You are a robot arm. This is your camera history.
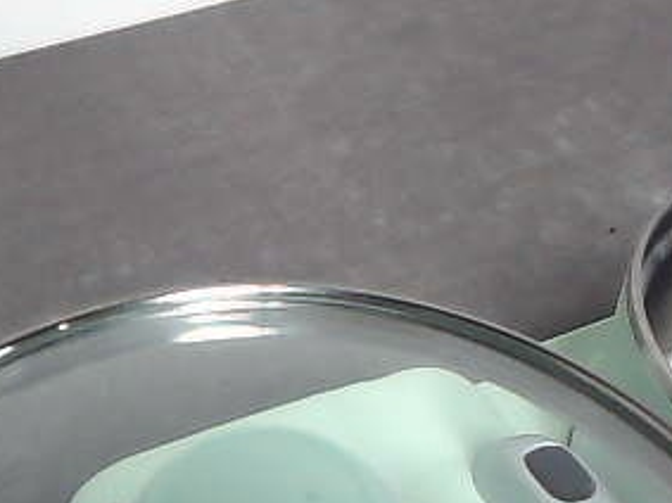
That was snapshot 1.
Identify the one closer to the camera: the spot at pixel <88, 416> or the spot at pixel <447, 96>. the spot at pixel <88, 416>
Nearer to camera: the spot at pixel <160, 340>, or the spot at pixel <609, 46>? the spot at pixel <160, 340>
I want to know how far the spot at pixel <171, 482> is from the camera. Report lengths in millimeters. 104 millimetres
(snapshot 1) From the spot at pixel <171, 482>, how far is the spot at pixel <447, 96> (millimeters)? 570 millimetres
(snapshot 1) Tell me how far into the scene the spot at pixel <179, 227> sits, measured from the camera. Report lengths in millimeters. 568 millimetres
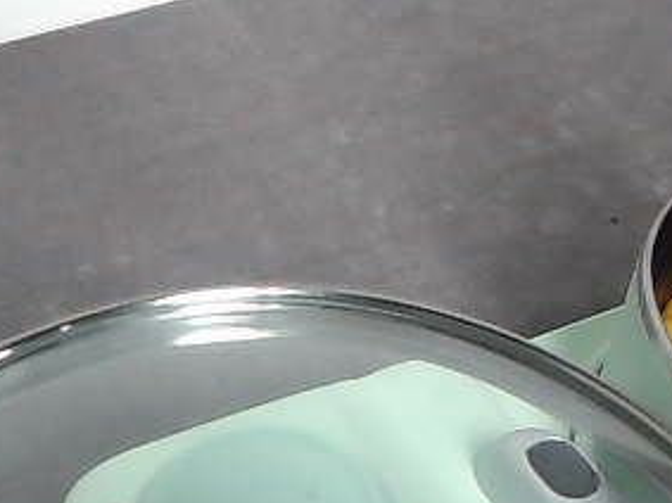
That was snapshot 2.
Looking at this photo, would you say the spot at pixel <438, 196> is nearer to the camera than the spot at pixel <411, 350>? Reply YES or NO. NO
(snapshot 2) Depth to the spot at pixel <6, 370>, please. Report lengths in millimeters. 181 millimetres
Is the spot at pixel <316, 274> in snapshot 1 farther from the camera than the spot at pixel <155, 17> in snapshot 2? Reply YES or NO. NO
